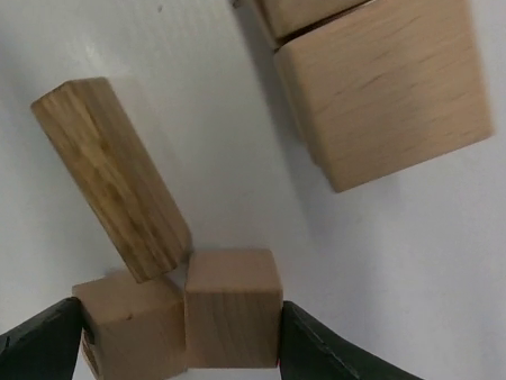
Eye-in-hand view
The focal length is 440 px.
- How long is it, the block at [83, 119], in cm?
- 5.8 cm.
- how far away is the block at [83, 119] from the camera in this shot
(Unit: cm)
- 11.6 cm.
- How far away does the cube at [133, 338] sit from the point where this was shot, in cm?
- 14.6 cm.
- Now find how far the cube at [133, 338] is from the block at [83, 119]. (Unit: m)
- 0.071 m.
